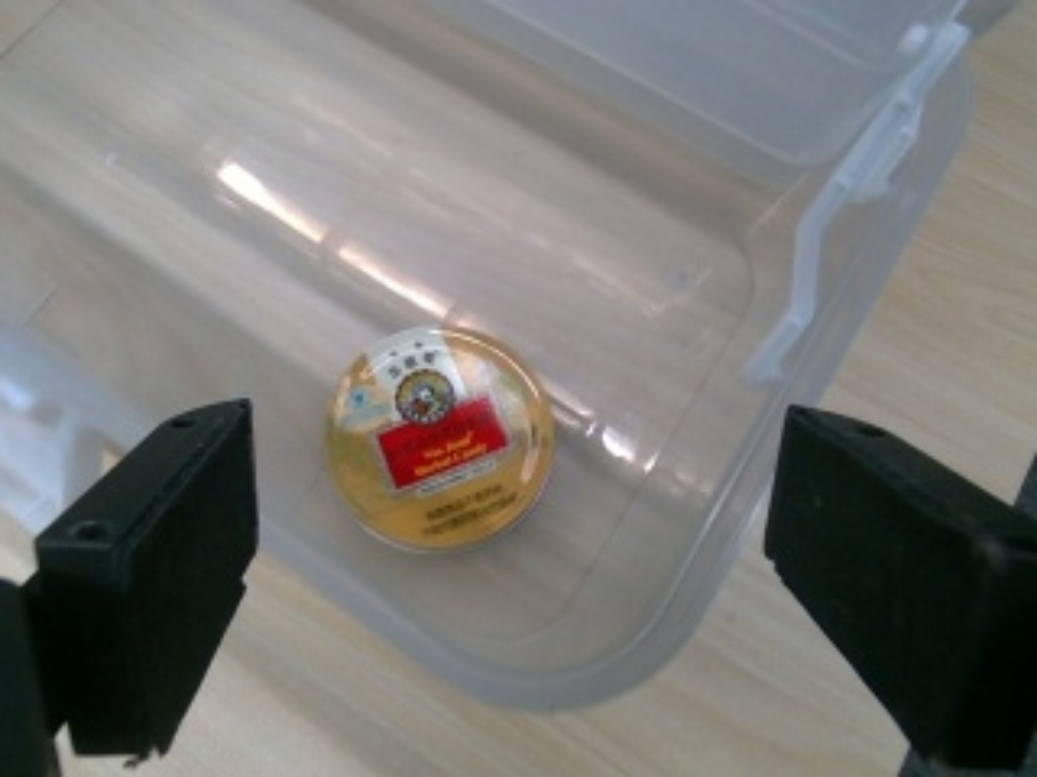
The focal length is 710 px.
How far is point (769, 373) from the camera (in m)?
0.160
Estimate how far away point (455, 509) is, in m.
0.213
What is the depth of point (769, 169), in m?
0.273
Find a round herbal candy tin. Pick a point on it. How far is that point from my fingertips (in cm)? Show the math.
Where the fingertips would meet: at (498, 429), depth ≈ 11.2 cm
Round herbal candy tin: at (442, 416), depth ≈ 21.7 cm
Forward = object depth - fingertip depth = 21.7 - 11.2 = 10.5 cm
Right of the fingertips ≈ -0.9 cm
Down from the fingertips ≈ 0.2 cm
Total distance = sqrt(forward^2 + right^2 + down^2) = sqrt(10.5^2 + (-0.9)^2 + 0.2^2) = 10.5 cm
